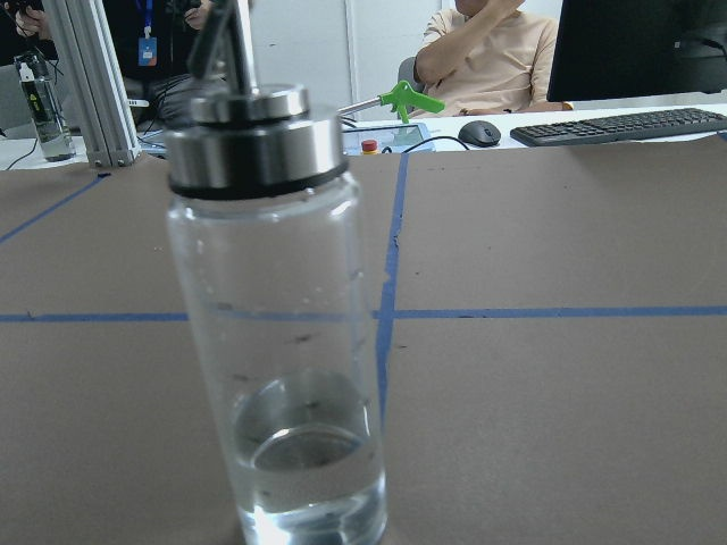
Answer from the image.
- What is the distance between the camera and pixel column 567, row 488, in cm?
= 22.8
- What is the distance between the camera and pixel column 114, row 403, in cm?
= 29.7
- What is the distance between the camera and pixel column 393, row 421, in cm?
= 27.1
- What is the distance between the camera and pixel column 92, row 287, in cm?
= 42.3
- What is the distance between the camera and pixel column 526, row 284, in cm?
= 38.6
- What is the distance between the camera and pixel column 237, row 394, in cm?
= 16.6
